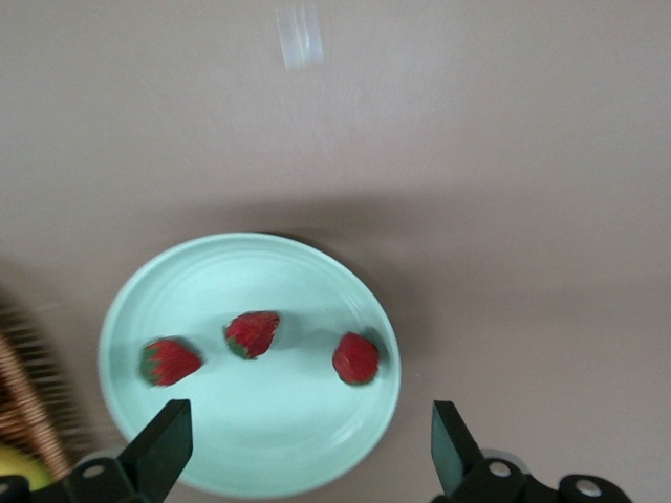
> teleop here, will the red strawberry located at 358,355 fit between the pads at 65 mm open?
Yes
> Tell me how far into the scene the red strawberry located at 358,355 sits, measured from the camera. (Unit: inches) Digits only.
10
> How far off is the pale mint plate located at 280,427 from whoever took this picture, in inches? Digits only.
12
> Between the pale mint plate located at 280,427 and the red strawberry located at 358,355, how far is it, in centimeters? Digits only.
9
